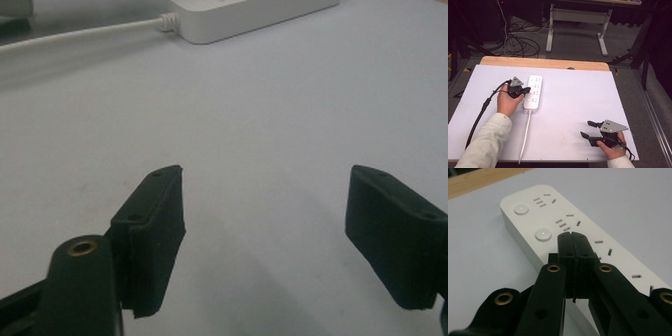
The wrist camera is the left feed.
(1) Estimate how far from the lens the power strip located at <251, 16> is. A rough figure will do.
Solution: roughly 29 centimeters
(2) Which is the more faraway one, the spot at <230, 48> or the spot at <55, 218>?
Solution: the spot at <230, 48>
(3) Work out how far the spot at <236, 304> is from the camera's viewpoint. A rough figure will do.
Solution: roughly 12 centimeters
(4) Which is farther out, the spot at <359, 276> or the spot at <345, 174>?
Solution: the spot at <345, 174>
